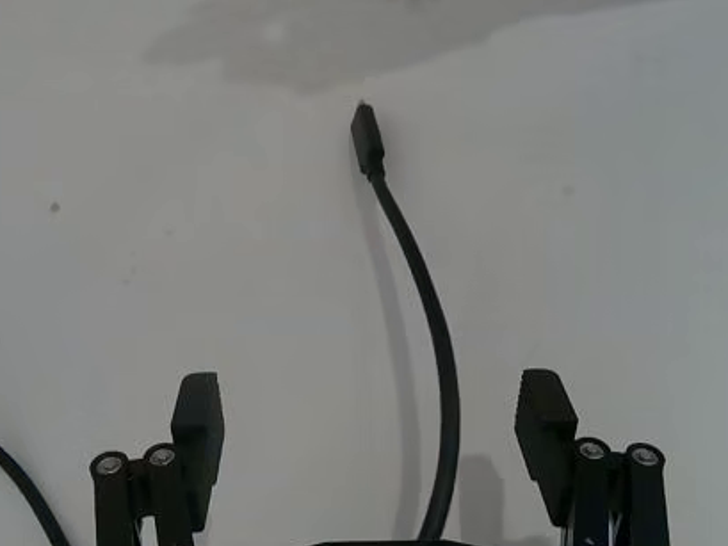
Query: does the spot at pixel [675, 267] sit further than 400 millimetres away from the lens
Result: no
Query: does the spot at pixel [59, 208] sit further than 400 millimetres away from the lens
Result: no
Query: does the spot at pixel [525, 521] sit further than 100 millimetres away from the lens
Result: yes
